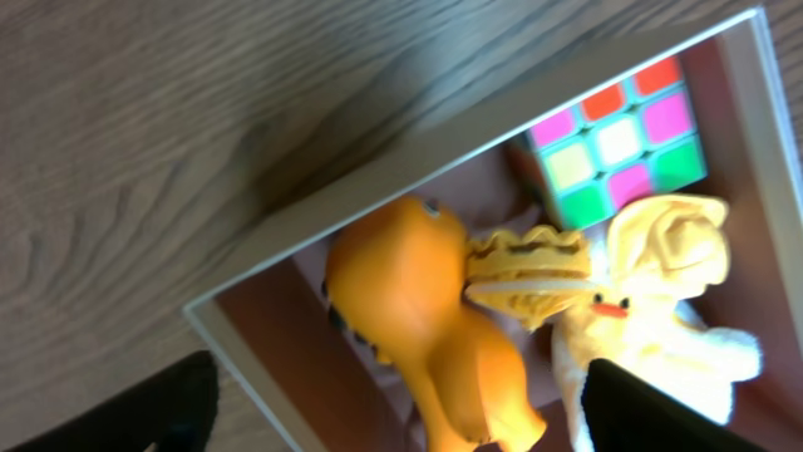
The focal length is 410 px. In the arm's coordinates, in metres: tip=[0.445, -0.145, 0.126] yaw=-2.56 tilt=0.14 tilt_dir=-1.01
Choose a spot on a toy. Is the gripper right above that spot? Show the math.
Toy: at (397, 256)
Spot straight below the gripper: (400, 255)
Error right in the image: about -0.001 m
Error up in the image: about 0.000 m
Image right, in the arm's axes = (cos(yaw), sin(yaw)) = (cos(-2.56), sin(-2.56)) = (-0.836, -0.549)
Image up, in the arm's axes = (-sin(yaw), cos(yaw)) = (0.549, -0.836)
Move = error right * image right + error up * image up = -0.001 * (-0.836, -0.549) + 0.000 * (0.549, -0.836) = (0.001, 0.001) m
Target = tip + move = (0.445, -0.145) + (0.001, 0.001) = (0.446, -0.144) m
Distance to move = sqrt(0.001^2 + 0.001^2) = 0.001 m
Lined up (within 0.02 m)? 0.001 < 0.02, so yes
